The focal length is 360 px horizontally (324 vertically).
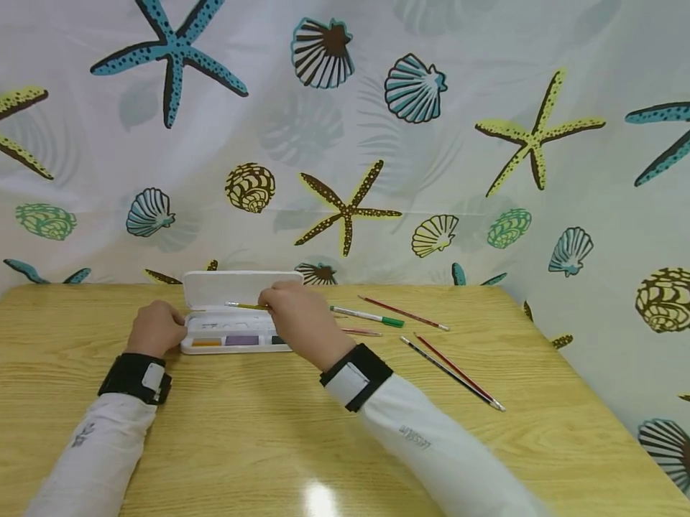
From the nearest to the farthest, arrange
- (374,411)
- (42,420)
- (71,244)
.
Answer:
1. (374,411)
2. (42,420)
3. (71,244)

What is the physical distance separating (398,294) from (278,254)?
266 millimetres

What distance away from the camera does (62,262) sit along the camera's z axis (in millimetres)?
603

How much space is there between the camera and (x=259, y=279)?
1.962ft

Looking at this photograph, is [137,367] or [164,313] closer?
[137,367]

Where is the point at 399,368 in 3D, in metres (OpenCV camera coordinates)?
(0.086, 0.198, 0.597)

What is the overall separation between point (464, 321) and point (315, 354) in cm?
40.9

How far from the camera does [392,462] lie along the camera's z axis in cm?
46.6

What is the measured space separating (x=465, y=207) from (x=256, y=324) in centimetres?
45.0

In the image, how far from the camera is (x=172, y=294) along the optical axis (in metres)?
0.68

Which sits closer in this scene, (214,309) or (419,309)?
(214,309)

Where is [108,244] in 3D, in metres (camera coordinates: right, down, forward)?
(-0.420, -0.027, 0.601)

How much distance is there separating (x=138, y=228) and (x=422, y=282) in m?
0.57

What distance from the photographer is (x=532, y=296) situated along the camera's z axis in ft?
2.44

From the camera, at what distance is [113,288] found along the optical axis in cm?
64.9

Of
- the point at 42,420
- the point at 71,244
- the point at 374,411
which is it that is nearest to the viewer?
the point at 374,411

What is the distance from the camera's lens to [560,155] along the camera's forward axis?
0.65m

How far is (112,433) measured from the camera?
13.98 inches

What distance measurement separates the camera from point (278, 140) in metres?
0.54

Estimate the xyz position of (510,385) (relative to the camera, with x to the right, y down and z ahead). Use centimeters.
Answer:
(25.9, 22.4, 60.2)

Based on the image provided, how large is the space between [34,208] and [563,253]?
87.0cm

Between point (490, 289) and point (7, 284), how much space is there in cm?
95.5
